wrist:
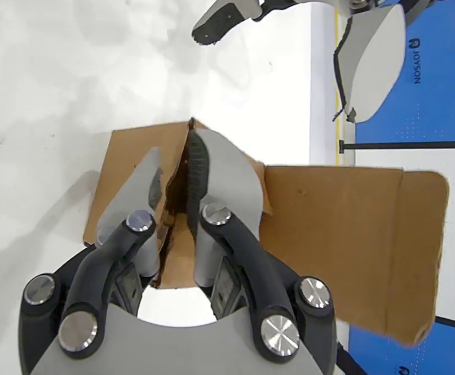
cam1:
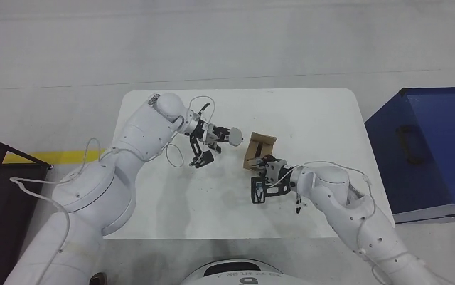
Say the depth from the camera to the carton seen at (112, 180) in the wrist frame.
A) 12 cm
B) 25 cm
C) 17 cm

C)

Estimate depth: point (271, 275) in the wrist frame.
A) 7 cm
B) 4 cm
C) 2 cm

A)

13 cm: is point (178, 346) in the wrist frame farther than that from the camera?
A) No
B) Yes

A)

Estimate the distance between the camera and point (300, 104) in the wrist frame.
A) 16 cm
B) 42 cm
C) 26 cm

B)

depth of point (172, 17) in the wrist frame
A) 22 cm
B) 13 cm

A)

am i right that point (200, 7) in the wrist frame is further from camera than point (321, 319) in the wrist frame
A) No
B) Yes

B)

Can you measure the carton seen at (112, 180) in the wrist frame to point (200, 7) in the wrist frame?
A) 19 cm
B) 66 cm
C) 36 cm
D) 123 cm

A)

